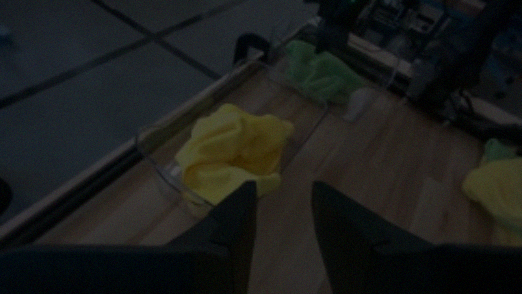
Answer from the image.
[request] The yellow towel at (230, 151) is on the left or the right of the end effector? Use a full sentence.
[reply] Compared with the jaws, the yellow towel at (230, 151) is off to the left.
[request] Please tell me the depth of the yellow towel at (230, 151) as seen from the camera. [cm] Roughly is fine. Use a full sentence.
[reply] The yellow towel at (230, 151) sits 35 centimeters from the camera.
